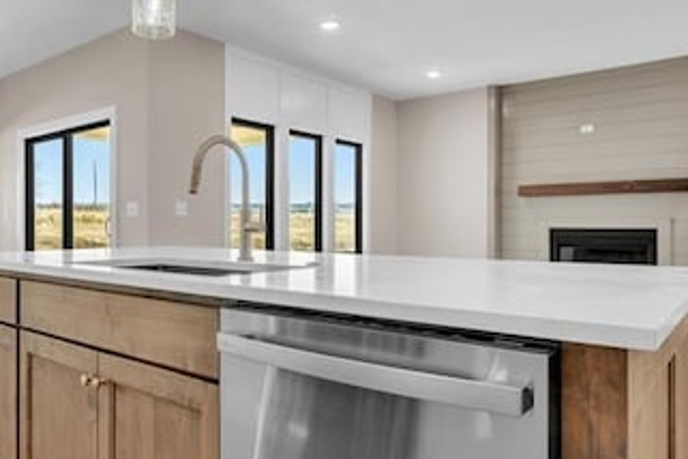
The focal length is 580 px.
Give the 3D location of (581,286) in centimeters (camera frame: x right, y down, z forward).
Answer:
(45, 11, 121)

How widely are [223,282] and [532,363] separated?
24.0 inches

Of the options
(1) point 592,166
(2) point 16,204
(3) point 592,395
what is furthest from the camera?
(1) point 592,166

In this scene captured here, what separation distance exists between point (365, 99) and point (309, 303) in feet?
20.6

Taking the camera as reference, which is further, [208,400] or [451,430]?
[208,400]

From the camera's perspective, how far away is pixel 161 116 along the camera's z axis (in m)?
4.44

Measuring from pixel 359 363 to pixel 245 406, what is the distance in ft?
1.02

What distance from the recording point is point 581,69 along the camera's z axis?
249 inches

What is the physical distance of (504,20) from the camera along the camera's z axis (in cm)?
471

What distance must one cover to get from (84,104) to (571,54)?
4463 mm

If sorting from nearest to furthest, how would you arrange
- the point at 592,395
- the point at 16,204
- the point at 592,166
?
the point at 592,395 → the point at 16,204 → the point at 592,166

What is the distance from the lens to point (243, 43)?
16.6 ft

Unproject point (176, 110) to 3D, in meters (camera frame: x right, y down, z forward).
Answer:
(-1.38, -0.97, 4.57)

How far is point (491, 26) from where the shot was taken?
486 centimetres

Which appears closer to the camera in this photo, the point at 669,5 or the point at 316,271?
the point at 316,271

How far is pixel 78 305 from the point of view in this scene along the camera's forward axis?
146 cm

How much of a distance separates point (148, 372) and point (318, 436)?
0.50 m

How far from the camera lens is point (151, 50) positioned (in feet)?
14.2

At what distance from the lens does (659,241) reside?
20.3ft

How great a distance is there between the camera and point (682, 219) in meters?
6.09

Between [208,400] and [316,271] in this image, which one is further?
[316,271]

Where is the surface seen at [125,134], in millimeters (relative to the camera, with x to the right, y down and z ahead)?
(-1785, -771, 4486)

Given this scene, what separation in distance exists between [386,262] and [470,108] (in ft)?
18.9
